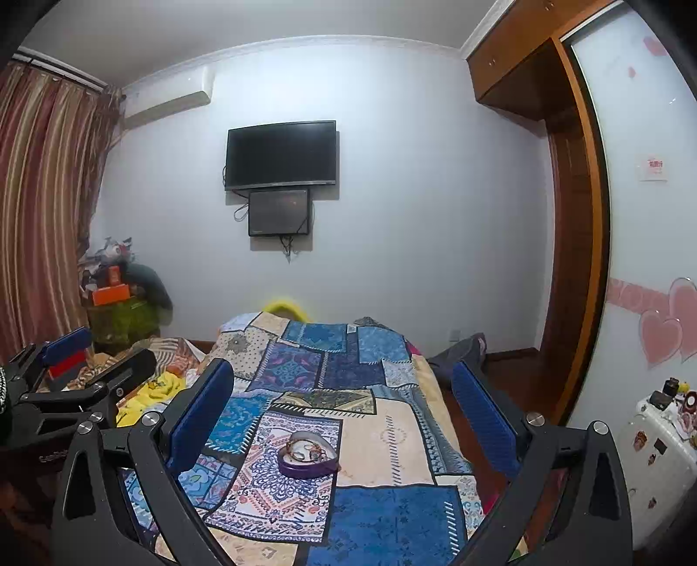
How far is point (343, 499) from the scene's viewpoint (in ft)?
1.003

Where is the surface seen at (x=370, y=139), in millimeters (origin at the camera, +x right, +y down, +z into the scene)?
(202, -957, 1540)

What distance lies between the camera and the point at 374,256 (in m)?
1.689

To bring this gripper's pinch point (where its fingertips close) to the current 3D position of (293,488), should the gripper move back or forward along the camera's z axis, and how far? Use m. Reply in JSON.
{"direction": "forward", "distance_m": 0.196}

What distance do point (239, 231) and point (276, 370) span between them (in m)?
1.146

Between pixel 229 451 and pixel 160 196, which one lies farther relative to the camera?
pixel 160 196

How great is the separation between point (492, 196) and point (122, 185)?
2.884 m

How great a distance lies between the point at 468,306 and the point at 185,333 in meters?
2.101

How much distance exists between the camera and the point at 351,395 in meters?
0.645

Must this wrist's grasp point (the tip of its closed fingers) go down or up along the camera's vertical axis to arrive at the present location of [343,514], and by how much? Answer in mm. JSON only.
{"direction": "down", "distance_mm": 268}

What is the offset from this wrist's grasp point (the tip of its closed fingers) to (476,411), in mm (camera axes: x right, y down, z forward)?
(56, 15, -36)

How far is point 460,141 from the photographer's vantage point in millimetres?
1528

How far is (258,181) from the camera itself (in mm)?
1524

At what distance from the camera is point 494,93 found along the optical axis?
1.263 metres

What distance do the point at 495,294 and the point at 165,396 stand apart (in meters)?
2.024

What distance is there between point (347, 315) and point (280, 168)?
1040 mm

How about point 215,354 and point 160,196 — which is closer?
point 215,354

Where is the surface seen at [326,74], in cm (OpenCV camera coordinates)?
(-9.0, -148.7, 143.6)

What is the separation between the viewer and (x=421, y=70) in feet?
4.646

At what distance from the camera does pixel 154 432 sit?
0.220ft

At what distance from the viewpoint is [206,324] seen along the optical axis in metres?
1.776

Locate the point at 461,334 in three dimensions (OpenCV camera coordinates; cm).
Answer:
(88.8, 33.6, 180.8)

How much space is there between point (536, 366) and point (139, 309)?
9.838 ft

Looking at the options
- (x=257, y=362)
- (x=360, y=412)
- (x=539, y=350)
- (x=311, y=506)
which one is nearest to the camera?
(x=311, y=506)

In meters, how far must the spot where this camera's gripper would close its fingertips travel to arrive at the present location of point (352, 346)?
0.885

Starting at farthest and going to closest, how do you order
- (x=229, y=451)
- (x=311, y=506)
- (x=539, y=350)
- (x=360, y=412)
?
(x=539, y=350)
(x=360, y=412)
(x=229, y=451)
(x=311, y=506)

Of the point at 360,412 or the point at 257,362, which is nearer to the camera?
the point at 360,412
